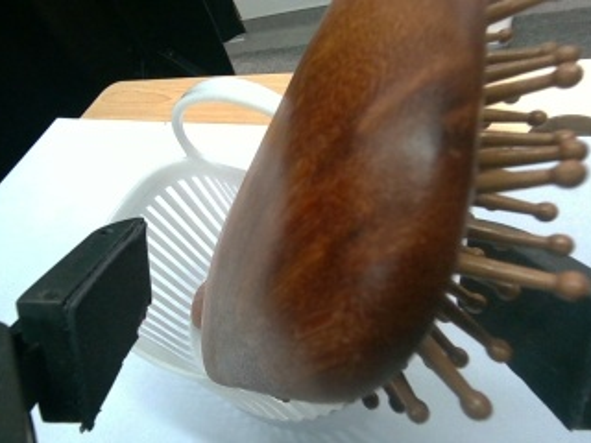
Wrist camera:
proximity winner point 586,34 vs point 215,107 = Point 215,107.
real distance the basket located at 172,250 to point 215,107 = 24.8 cm.
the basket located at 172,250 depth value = 23.2 cm.
